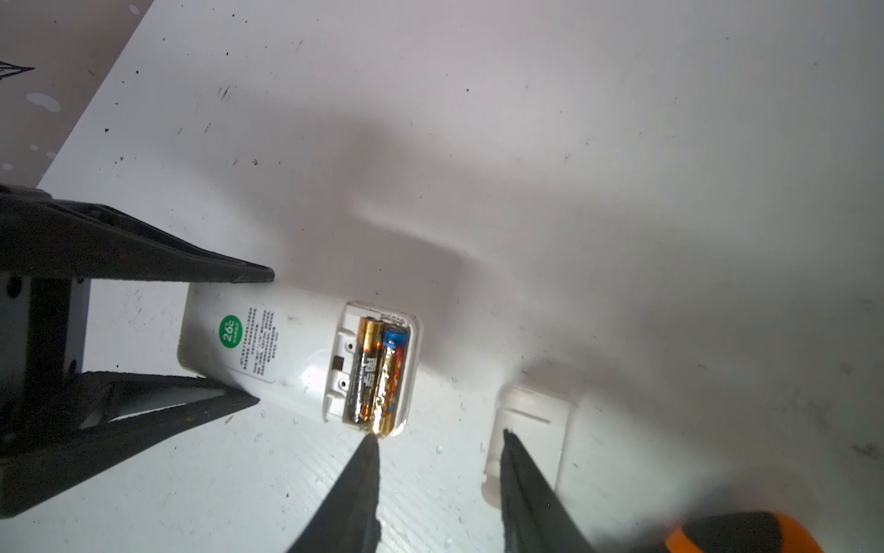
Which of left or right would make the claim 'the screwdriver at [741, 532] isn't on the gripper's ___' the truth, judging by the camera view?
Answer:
Left.
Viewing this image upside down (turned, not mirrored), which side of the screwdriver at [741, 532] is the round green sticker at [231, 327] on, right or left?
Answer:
Right.
